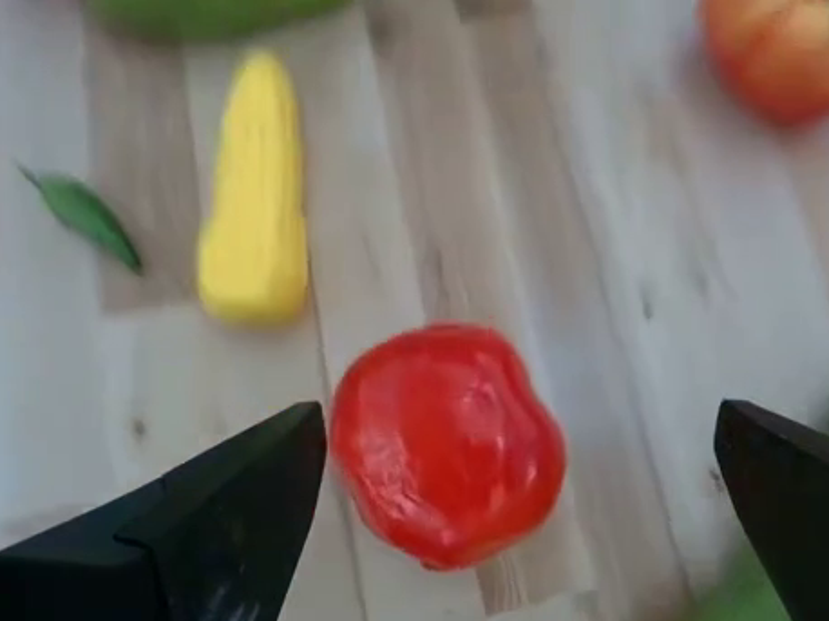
1. In this image, is the red tomato seen at 446,433 less than 10 cm from the tips of the fingers? True or false?
True
